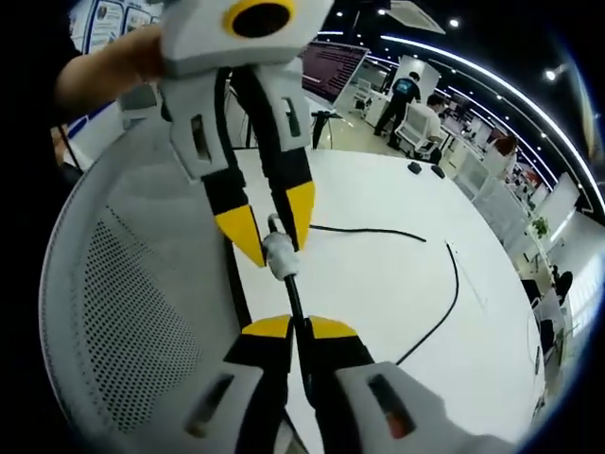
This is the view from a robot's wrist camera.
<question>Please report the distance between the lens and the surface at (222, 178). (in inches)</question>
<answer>3.7</answer>
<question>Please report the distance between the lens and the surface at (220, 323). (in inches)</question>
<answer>9.1</answer>
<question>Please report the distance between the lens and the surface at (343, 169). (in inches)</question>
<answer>23.0</answer>
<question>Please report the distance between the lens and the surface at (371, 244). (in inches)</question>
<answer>16.1</answer>
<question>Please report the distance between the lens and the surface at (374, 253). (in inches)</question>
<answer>15.4</answer>
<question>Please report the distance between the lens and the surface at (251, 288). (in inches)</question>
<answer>11.4</answer>
